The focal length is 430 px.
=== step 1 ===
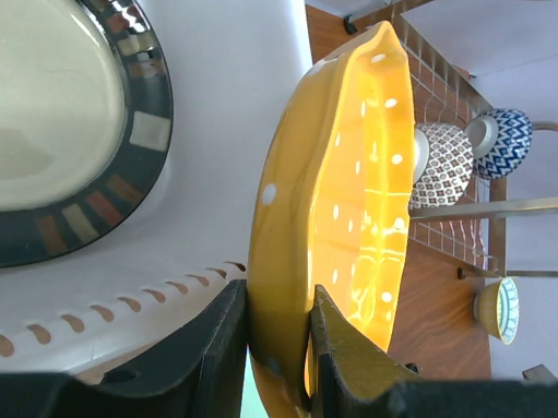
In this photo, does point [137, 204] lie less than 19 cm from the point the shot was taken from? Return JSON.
{"answer": false}

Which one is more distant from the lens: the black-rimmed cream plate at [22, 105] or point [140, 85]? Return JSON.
{"answer": "point [140, 85]"}

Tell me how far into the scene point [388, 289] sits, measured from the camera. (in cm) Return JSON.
{"answer_cm": 26.3}

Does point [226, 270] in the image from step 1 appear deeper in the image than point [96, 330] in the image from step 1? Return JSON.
{"answer": true}

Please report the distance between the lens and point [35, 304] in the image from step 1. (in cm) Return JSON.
{"answer_cm": 19.2}

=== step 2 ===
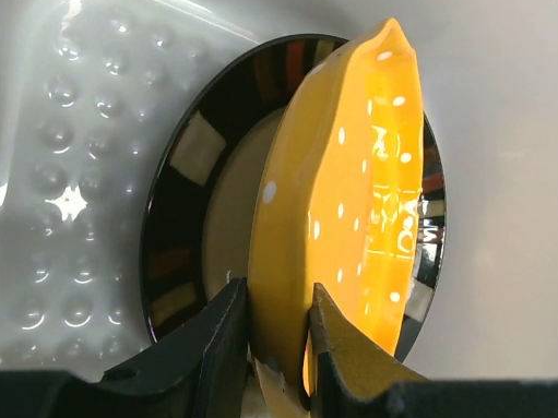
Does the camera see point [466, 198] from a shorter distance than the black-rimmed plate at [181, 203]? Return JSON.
{"answer": false}

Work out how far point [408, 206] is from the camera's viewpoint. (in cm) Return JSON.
{"answer_cm": 26.0}

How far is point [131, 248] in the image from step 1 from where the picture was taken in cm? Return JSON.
{"answer_cm": 29.2}

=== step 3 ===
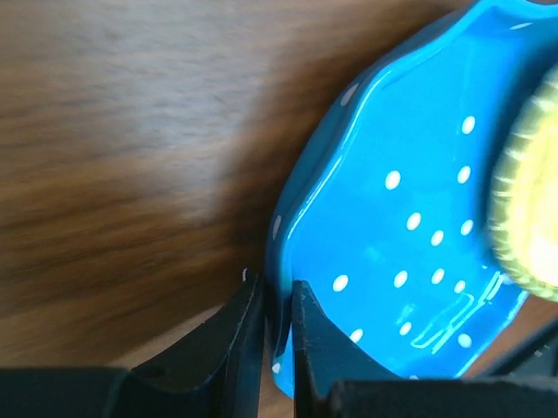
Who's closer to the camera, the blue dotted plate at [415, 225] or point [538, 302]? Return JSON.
{"answer": "blue dotted plate at [415, 225]"}

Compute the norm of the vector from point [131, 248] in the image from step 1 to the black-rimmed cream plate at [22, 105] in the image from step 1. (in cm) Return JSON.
{"answer_cm": 11.1}

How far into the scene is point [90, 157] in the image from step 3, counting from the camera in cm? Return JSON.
{"answer_cm": 10.9}

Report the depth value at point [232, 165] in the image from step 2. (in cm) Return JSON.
{"answer_cm": 20.8}

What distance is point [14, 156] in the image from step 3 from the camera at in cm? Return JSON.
{"answer_cm": 10.0}

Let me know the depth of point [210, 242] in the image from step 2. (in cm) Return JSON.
{"answer_cm": 20.5}

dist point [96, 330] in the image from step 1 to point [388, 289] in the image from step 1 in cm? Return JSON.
{"answer_cm": 16.9}

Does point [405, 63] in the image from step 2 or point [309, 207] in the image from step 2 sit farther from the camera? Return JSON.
{"answer": "point [405, 63] in the image from step 2"}

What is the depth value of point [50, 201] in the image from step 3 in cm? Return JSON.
{"answer_cm": 10.8}

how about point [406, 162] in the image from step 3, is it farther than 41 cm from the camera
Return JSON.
{"answer": false}

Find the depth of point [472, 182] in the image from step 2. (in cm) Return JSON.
{"answer_cm": 30.3}

